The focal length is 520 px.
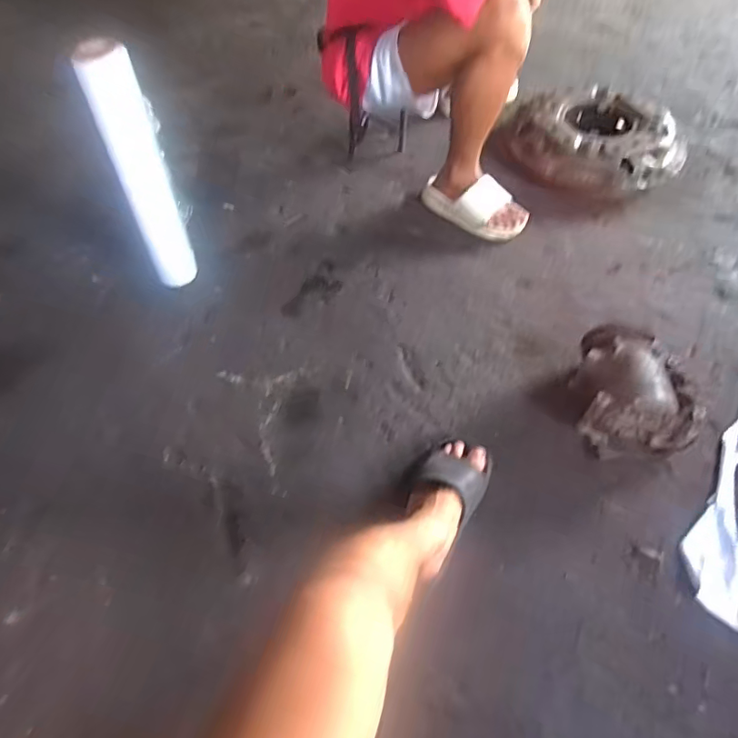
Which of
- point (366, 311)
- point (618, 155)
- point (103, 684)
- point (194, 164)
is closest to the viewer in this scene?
point (103, 684)

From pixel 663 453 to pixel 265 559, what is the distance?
27.65 inches

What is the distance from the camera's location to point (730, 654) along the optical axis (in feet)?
2.632

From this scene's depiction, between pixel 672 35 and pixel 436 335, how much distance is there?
1703mm

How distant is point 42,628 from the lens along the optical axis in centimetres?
79.8

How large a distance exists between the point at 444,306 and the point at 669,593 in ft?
2.022

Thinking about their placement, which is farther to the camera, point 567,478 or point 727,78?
point 727,78

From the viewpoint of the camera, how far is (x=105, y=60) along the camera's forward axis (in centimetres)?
72.8

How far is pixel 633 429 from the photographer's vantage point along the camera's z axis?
3.082 ft

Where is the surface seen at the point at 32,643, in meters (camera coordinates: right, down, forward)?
(-0.490, 0.391, 0.786)

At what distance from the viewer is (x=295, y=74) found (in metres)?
1.727

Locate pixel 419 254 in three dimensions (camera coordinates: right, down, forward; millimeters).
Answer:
(116, -278, 1222)

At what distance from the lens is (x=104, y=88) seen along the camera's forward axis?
29.61 inches

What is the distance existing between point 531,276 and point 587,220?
11.31 inches

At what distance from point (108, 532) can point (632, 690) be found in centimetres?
80.2

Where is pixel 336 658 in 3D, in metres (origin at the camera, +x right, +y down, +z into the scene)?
(-0.025, 0.205, 0.404)

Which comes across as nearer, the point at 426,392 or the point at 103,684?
the point at 103,684

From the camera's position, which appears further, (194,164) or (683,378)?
(194,164)

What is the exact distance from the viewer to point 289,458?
946 millimetres

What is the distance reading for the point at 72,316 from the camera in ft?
3.734

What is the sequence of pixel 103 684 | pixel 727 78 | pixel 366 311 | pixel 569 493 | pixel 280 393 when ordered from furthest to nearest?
pixel 727 78 → pixel 366 311 → pixel 280 393 → pixel 569 493 → pixel 103 684

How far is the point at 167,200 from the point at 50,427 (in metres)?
0.482

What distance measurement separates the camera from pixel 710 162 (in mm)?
1454
